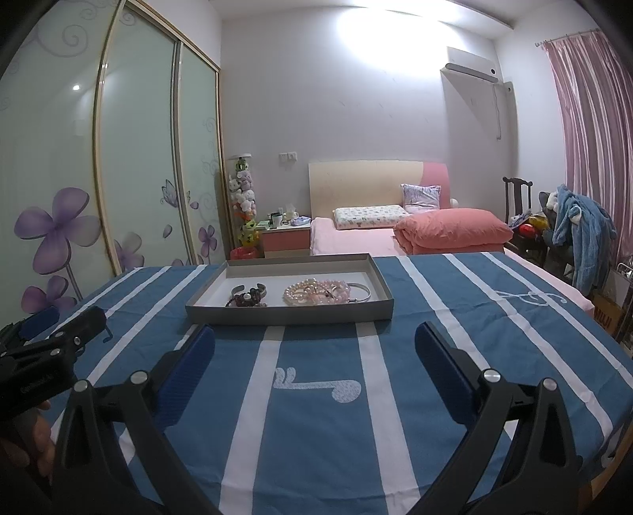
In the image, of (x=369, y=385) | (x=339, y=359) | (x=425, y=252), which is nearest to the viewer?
(x=369, y=385)

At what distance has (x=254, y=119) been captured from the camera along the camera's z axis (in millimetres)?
2172

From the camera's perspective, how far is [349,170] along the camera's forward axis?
228.8 centimetres

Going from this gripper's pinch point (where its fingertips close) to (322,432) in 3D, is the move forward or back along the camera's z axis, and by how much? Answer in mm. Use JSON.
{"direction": "forward", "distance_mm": 57}

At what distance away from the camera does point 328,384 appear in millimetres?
245

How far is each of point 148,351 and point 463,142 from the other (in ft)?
10.149

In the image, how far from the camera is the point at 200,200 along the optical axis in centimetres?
187.7

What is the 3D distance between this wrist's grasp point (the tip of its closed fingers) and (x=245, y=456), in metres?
0.158

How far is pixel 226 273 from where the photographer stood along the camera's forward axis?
21.24 inches

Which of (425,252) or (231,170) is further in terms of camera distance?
(231,170)

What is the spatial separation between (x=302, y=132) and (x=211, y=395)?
245.6cm

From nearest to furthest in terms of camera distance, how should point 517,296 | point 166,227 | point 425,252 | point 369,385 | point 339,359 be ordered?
point 369,385 < point 339,359 < point 517,296 < point 425,252 < point 166,227

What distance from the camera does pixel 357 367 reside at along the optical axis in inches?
10.46

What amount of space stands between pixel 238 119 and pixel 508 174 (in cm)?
333.0

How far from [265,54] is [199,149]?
53.21 inches

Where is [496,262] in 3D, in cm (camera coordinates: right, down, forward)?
(47.4, 0.9, 51.0)

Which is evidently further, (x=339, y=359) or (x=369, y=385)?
(x=339, y=359)

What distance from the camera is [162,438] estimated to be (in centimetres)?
4.0

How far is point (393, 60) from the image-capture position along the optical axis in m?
1.900

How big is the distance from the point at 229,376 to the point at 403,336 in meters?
0.234

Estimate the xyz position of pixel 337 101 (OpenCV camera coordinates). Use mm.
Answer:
(225, -1599, 2108)

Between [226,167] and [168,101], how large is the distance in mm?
1056

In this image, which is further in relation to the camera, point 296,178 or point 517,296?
point 296,178

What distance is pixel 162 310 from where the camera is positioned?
1.326ft

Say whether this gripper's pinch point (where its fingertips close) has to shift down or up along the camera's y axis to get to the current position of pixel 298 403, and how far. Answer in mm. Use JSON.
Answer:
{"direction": "down", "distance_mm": 114}

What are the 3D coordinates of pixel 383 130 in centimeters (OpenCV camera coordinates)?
(70.2, -132.5, 219.9)

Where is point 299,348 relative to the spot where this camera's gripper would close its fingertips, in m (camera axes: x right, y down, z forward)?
(-0.023, 0.082, 0.179)
